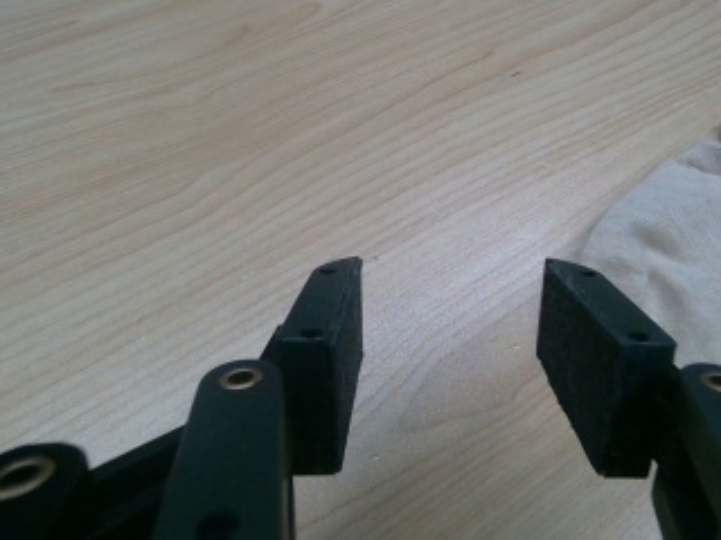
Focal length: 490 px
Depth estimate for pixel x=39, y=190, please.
20.5 cm

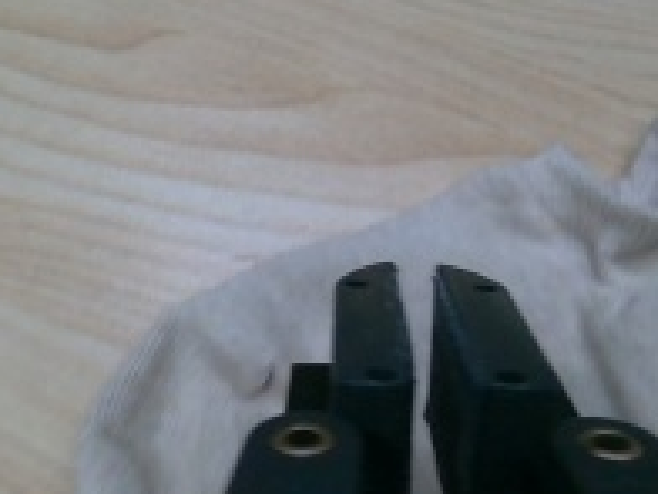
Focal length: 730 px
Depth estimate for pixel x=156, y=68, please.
19.2 cm

